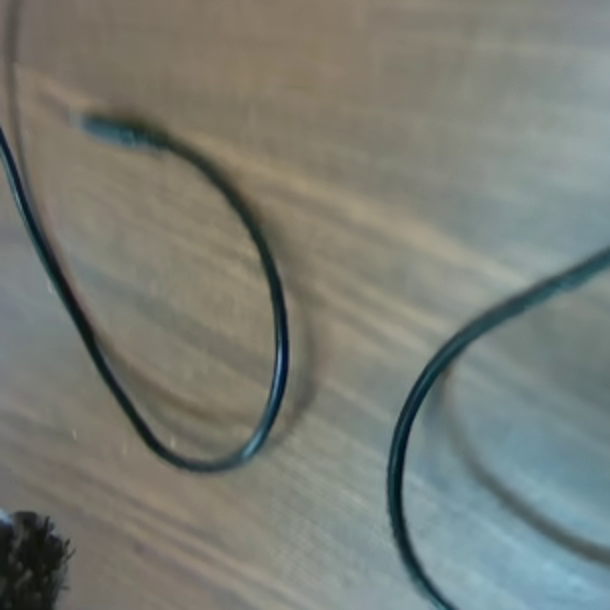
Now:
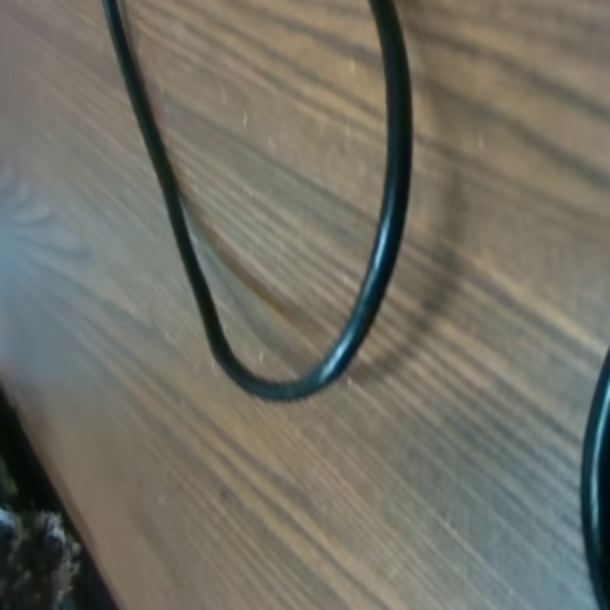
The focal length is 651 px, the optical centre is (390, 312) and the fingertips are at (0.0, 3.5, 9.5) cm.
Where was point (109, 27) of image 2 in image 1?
[14, 199]
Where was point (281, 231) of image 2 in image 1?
[186, 359]
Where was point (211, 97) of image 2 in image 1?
[120, 265]
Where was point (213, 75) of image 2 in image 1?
[122, 252]
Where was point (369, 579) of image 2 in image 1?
[269, 580]
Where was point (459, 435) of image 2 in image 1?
[327, 478]
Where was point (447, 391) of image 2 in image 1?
[316, 453]
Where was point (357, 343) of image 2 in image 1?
[268, 428]
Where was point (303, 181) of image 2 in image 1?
[203, 328]
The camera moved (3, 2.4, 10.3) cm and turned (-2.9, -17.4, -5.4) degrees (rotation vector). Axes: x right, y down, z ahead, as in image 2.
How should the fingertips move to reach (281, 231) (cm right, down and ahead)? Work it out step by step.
Match in image 1: (186, 359)
Lens distortion: small
With the camera's turn undone = (186, 359) rotated by (2.9, 17.4, 5.4) degrees = (388, 315)
Disparity in x = 388 - 281 = 107 px
Pixels from centre = 388 - 390 = -2 px
Depth = (focal length * move right - pixels from centre * move ahead) / disparity = (651 * 3 - (-2) * 10.3) / 107 = (1953 - (-20.6)) / 107 = 1973.6 / 107 = 18.4 cm
Right of the camera = (x - centre x) * depth / focal length = (281 - 390) * 18.4 / 651 = -3.1 cm
Down from the camera = (y - centre y) * depth / focal length = (231 - 312) * 18.4 / 651 = -2.3 cm
Offset = (right, down, depth) - fingertips = (-3.1, -2.3, 18.4) - (0.0, 3.5, 9.5) = (-3.1, -5.8, 8.9) cm
Between the fingers? no
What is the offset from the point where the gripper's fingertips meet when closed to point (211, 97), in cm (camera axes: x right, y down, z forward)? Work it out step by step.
Match in image 1: (120, 265)
Lens distortion: small
With the camera's turn undone = (120, 265) rotated by (2.9, 17.4, 5.4) degrees = (337, 221)
Disparity in x = 337 - 211 = 126 px
Pixels from centre = 337 - 390 = -53 px
Depth = (focal length * move right - pixels from centre * move ahead) / disparity = (651 * 3 - (-53) * 10.3) / 126 = (1953 - (-545.9)) / 126 = 2498.9 / 126 = 19.8 cm
Right of the camera = (x - centre x) * depth / focal length = (211 - 390) * 19.8 / 651 = -5.4 cm
Down from the camera = (y - centre y) * depth / focal length = (97 - 312) * 19.8 / 651 = -6.5 cm
Offset = (right, down, depth) - fingertips = (-5.4, -6.5, 19.8) - (0.0, 3.5, 9.5) = (-5.4, -10.0, 10.3) cm
Between the fingers? no
